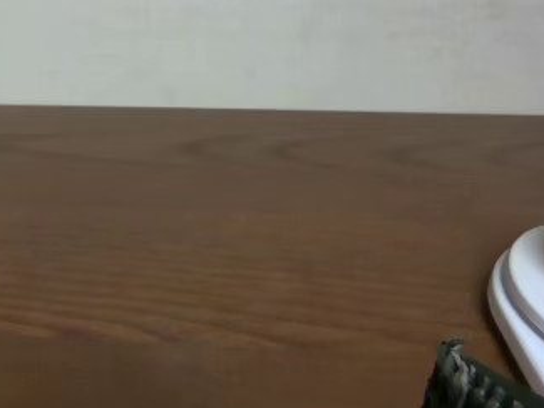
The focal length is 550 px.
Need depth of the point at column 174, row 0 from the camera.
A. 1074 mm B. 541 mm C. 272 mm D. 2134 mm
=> B
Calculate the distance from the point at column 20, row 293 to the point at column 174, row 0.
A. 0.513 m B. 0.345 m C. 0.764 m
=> B
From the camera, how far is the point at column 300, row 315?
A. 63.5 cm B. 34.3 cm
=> B
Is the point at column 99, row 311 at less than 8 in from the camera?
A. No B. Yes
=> A
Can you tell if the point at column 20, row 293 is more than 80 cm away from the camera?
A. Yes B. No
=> B
